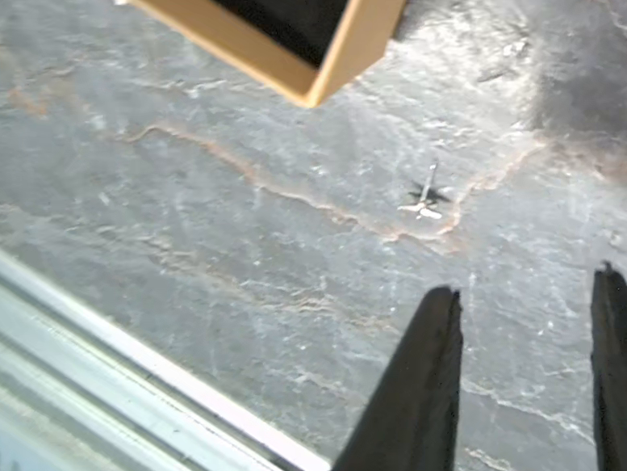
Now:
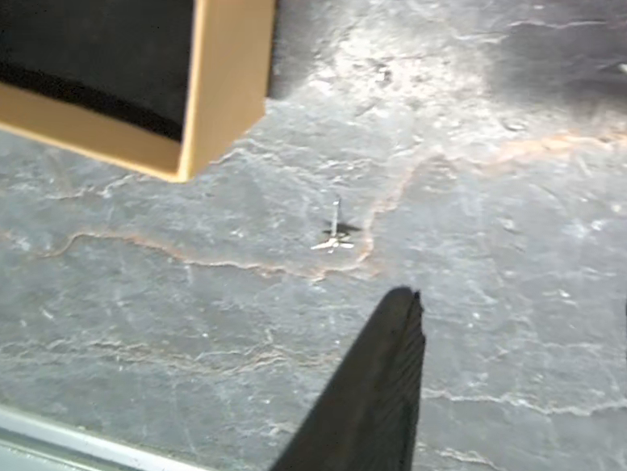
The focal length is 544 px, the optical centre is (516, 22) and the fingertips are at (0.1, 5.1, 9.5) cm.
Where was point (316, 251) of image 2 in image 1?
[398, 211]
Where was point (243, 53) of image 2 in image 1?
out of view
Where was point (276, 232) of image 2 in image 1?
[359, 179]
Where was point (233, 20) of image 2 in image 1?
out of view
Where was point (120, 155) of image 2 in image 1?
[252, 64]
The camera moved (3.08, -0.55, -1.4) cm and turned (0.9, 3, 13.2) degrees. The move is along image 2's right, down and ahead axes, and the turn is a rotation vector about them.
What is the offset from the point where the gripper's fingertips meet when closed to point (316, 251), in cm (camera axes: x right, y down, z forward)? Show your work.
Match in image 1: (398, 211)
Lens distortion: small
Corrected for the turn = (398, 211) rotated by (-0.9, -3, -13.2) degrees = (416, 248)
Parallax in x = 416 - 316 = 100 px
Pixels from centre = 416 - 516 = -100 px
Depth = (focal length × move right - pixels from centre × move ahead) / parallax = (544 × 3.08 - (-100) × (-1.4)) / 100 = (1675.52 - 140) / 100 = 1535.52 / 100 = 15.4 cm
Right of the camera ≈ -5.7 cm
Down from the camera ≈ 6.0 cm
From the fingertips = (right, down, depth) - fingertips = (-5.7, 6.0, 15.4) - (0.1, 5.1, 9.5) = (-5.8, 0.9, 5.9) cm
Would the fingertips close on that exact spot? no
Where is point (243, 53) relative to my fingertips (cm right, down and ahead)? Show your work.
Match in image 1: out of view, so can't triangulate
Estimated depth ≈ 12.4 cm
Right of the camera = (x - centre x) × depth / focal length = (243 - 516) × 12.4 / 544 = -6.2 cm
Down from the camera = (y - centre y) × depth / focal length = (53 - 22) × 12.4 / 544 = 0.7 cm
From the fingertips = (right, down, depth) - fingertips = (-6.2, 0.7, 12.4) - (0.1, 5.1, 9.5) = (-6.3, -4.4, 2.9) cm
Would the fingertips close on that exact spot? no
